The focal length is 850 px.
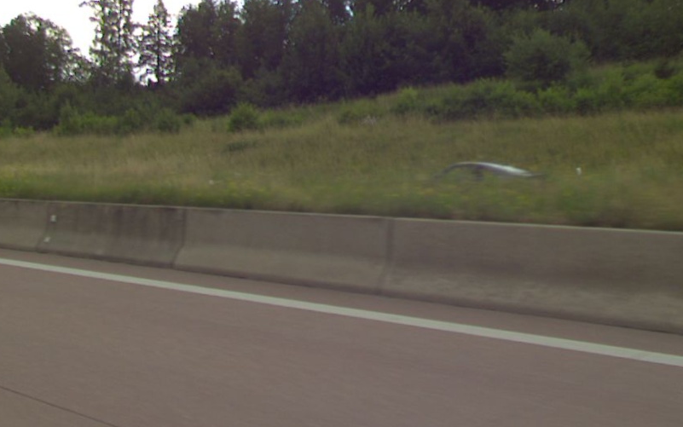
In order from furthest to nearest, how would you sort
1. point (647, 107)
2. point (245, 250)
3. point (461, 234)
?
point (647, 107), point (245, 250), point (461, 234)

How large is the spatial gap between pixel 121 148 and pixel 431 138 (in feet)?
85.0

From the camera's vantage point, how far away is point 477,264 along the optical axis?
8.57 m

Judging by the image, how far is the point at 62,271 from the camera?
1156 cm

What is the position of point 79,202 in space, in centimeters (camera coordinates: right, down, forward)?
(-419, -17, 1351)

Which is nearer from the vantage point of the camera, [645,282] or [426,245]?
[645,282]

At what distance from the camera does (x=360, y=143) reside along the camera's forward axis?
45099 millimetres

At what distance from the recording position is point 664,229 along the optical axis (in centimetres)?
762

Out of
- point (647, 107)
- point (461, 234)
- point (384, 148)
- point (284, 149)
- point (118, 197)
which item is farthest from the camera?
point (284, 149)

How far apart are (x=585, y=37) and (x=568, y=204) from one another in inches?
2126

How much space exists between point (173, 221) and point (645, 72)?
44.4 metres

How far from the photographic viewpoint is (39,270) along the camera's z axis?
11.7 metres

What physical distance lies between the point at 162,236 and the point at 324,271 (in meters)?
3.12

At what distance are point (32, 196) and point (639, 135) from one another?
27.8 m

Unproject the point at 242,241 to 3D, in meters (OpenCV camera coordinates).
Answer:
(-1.26, 0.34, 10.79)

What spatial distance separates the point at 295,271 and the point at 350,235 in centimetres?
86

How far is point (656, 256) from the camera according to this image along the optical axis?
291 inches

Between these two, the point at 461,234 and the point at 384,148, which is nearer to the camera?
the point at 461,234

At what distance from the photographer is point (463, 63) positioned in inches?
2610

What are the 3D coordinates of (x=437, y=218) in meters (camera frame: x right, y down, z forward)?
(1.02, 0.05, 9.19)

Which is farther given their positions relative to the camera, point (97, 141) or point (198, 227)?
point (97, 141)

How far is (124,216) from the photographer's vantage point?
12.4 metres

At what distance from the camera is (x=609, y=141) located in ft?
118
